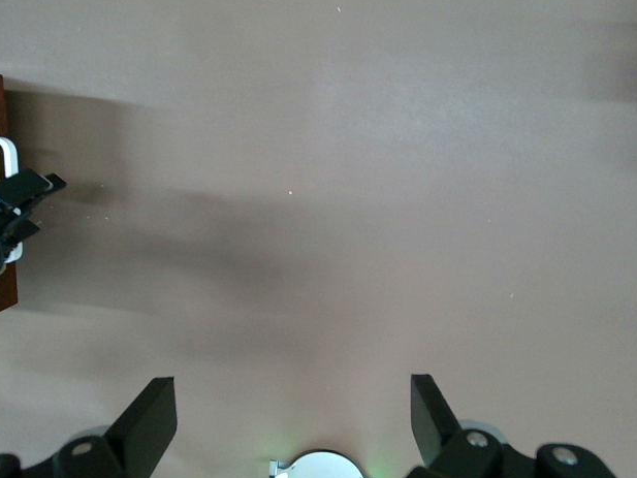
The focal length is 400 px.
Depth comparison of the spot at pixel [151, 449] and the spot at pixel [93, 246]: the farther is the spot at pixel [93, 246].
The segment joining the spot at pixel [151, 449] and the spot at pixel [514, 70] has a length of 624 mm.
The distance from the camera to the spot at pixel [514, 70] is 558 mm.
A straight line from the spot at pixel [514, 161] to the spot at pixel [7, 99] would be 804 mm long.
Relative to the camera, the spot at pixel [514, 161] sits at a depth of 586 mm.
